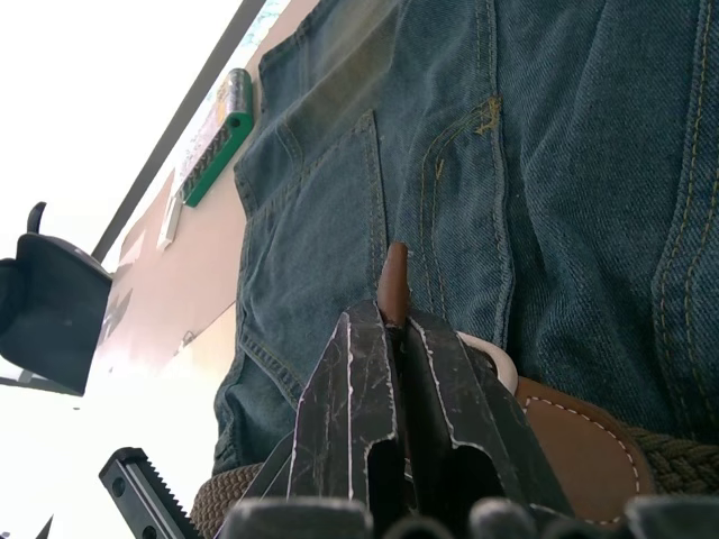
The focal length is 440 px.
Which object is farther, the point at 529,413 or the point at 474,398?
the point at 529,413

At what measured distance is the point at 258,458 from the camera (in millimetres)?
236

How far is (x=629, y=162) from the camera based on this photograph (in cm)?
13.6

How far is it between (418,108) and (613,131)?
0.375 ft

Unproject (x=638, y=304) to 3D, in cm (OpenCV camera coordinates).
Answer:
(7.4, 1.0, 11.6)

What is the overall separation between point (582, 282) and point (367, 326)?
83 mm

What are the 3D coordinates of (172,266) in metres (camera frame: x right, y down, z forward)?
(-0.227, -0.001, 0.531)

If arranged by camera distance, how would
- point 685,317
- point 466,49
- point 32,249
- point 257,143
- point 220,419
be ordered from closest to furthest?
point 685,317 < point 466,49 < point 220,419 < point 257,143 < point 32,249

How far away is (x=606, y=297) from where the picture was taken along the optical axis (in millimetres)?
122

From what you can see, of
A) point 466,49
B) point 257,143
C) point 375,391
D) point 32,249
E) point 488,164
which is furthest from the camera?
point 32,249

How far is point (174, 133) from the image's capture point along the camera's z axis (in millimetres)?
878

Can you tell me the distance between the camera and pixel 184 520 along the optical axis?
0.447 feet

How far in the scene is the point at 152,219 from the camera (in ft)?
2.588

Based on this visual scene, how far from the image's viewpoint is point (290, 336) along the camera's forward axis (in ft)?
0.860

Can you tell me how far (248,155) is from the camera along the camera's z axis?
0.387 metres

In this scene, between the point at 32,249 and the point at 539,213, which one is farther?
the point at 32,249

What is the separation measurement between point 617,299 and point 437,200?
3.65 inches

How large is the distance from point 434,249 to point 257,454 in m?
0.148

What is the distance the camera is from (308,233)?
289 millimetres

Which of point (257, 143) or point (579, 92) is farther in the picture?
point (257, 143)

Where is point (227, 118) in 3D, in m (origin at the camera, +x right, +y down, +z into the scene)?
(-0.141, -0.159, 0.468)

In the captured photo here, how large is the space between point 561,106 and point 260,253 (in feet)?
0.780

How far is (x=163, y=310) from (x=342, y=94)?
0.329m
